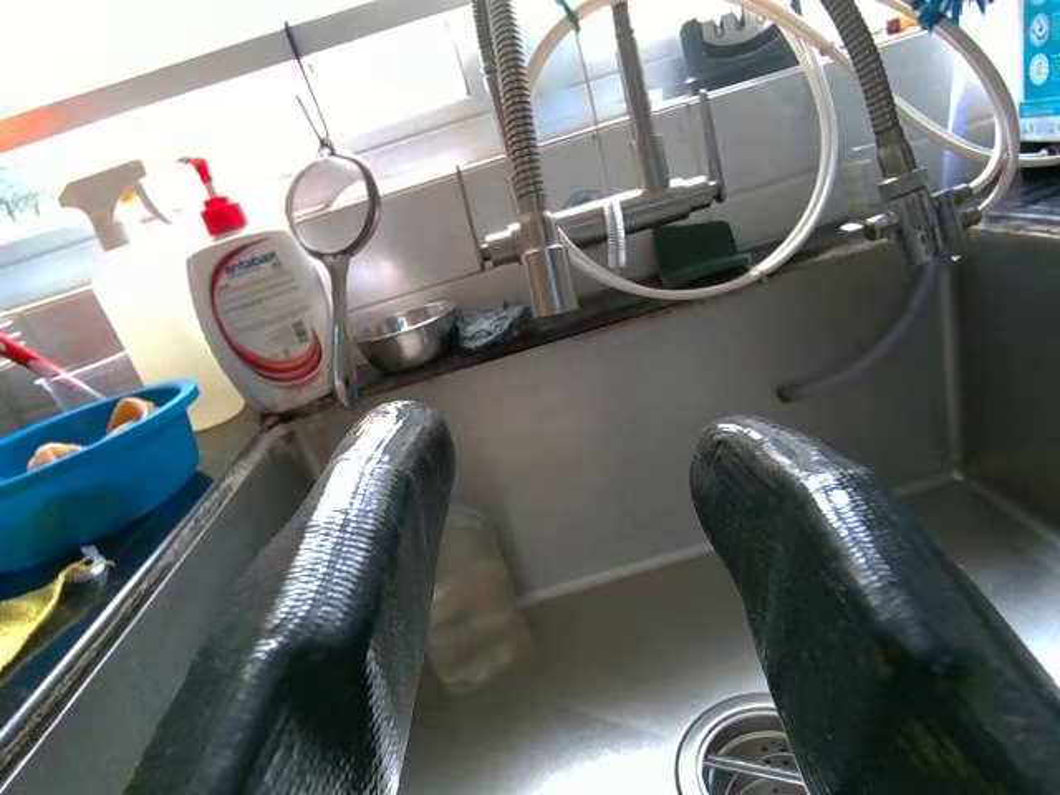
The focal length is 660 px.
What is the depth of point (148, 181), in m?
0.493
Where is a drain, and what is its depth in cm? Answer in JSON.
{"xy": [734, 752], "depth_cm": 41.2}
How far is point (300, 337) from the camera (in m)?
0.500
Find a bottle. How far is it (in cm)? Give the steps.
Location: (259, 293)
Edge pixels: (193, 293), (318, 267)
Span in the image = sqrt((318 - 193)**2 + (293 - 267)**2) = 128 px
Actual span ~ 9.1 cm
Distance from the camera = focal length * actual span / span in the image = 660 * 9.1 / 128 = 46.9 cm
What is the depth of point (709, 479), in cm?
9.8
